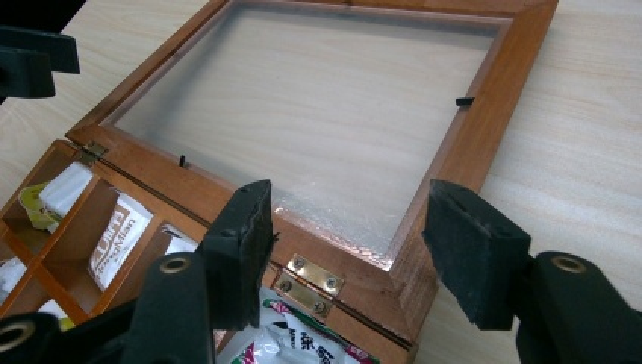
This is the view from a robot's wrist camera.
Question: Pulled directly away from the camera, would the lid lead the way ahead of the brass hinge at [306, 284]?
1) yes
2) no
Answer: 1

Question: Moving straight at a fixed speed, which of the lid or the brass hinge would take the camera more seconds to touch?
1) the lid
2) the brass hinge
Answer: 1

